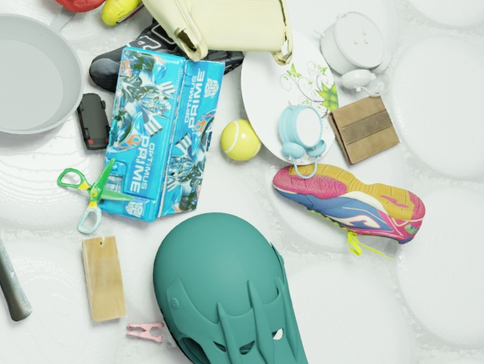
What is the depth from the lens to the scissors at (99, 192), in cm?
104.9
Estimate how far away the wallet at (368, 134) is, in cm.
123.4
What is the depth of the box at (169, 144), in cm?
105.0
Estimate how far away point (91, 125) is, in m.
1.073
